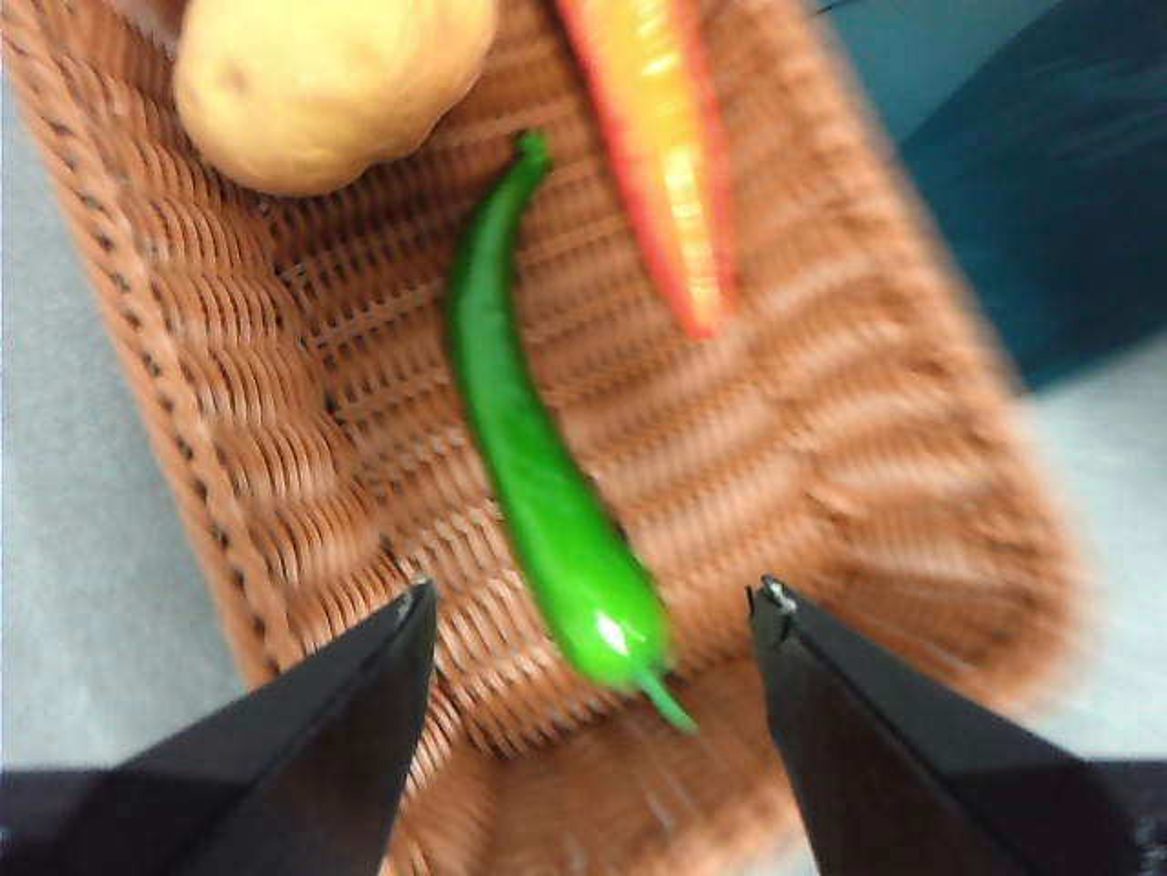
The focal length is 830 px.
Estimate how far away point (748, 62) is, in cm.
23.9
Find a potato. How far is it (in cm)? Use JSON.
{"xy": [320, 81], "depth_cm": 20.7}
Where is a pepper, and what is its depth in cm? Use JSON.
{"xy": [538, 458], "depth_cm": 21.9}
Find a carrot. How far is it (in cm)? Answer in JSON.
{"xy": [668, 146], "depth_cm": 23.2}
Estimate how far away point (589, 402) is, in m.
0.253
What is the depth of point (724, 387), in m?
0.259
